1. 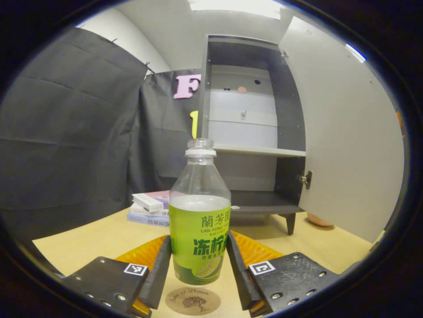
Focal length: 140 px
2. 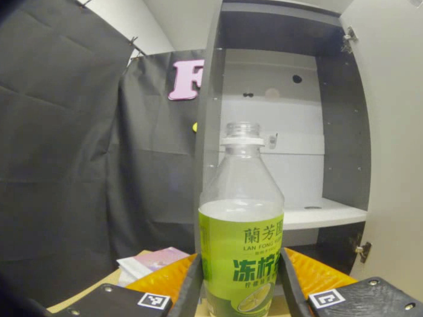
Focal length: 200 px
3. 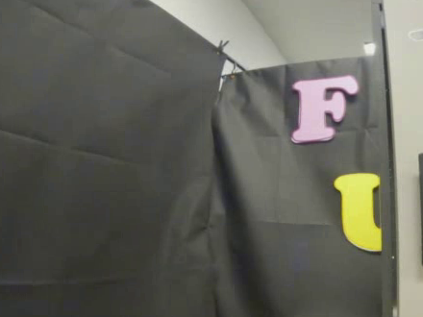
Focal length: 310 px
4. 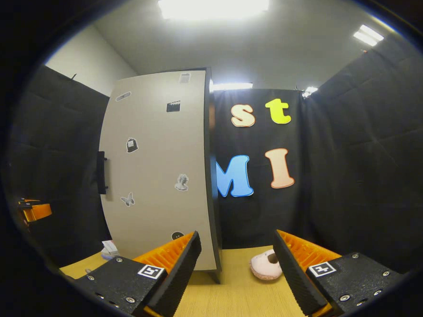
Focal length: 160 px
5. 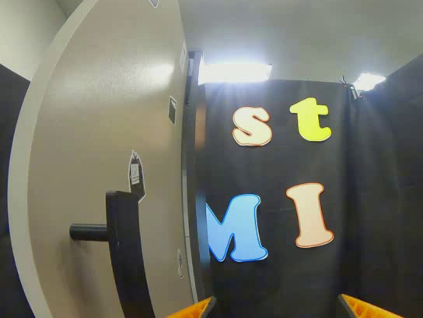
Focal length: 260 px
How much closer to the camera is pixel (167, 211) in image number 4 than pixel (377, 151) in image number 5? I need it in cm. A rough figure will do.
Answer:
15
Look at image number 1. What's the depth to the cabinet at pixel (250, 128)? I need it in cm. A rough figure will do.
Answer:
69
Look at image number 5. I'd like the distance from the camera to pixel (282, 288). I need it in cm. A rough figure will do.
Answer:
25
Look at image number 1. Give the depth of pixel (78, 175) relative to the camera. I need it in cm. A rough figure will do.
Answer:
55
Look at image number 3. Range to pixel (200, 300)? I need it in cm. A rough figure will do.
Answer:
104
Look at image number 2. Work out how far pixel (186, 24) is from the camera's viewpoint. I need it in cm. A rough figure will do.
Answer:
208
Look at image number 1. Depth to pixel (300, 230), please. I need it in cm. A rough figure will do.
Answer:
44
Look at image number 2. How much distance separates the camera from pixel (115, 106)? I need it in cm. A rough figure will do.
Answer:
110
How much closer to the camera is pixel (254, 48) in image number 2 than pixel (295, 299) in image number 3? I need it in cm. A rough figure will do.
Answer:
32
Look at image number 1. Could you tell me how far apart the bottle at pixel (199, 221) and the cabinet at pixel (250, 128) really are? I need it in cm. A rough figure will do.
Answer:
67
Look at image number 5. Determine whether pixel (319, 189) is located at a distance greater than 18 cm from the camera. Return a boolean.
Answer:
True
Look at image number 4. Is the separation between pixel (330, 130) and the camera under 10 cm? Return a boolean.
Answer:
False
